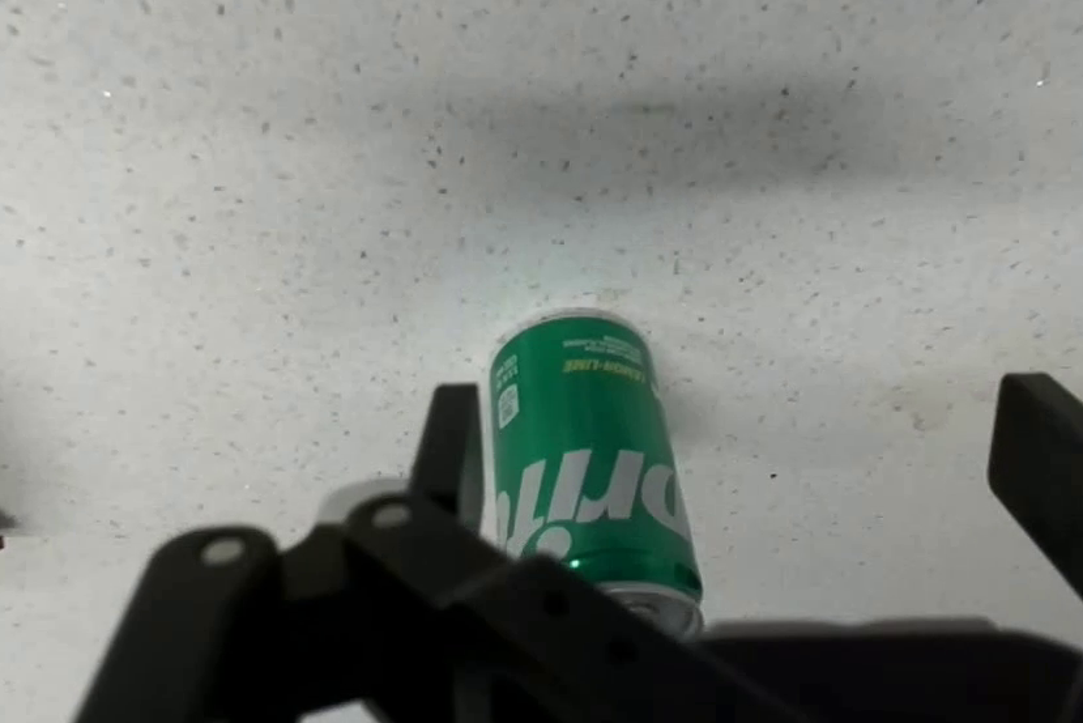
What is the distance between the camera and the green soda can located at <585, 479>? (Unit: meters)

0.265

